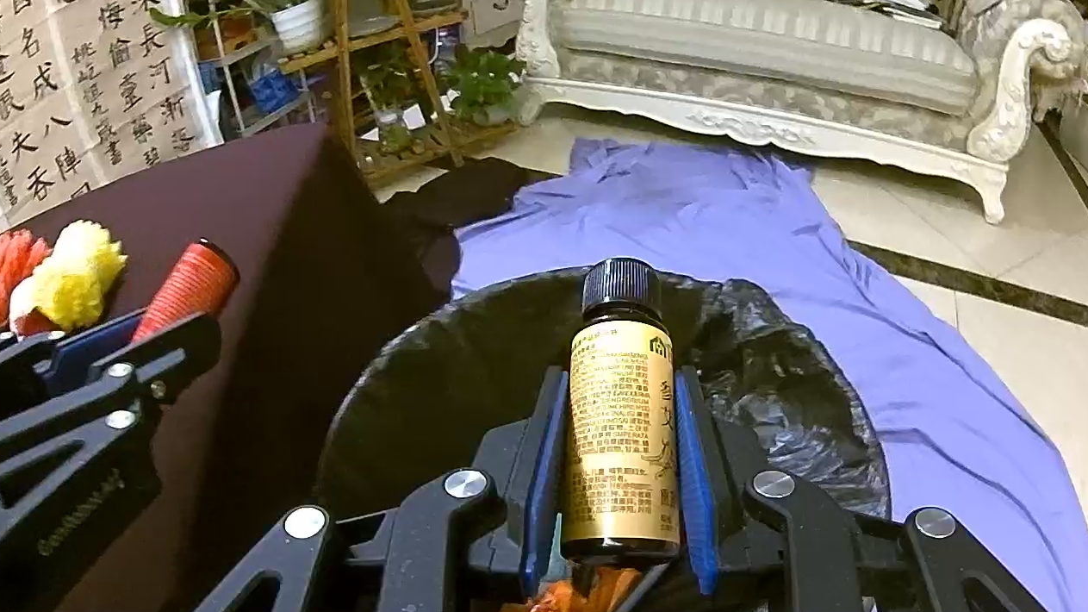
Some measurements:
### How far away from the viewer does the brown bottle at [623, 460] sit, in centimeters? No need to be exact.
Its depth is about 10 centimeters.

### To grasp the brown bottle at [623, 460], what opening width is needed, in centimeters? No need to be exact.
It measures about 2 centimeters.

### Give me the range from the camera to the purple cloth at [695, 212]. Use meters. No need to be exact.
Roughly 1.35 meters from the viewpoint.

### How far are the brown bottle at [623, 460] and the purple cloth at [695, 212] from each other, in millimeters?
Around 1274 millimeters, point to point.

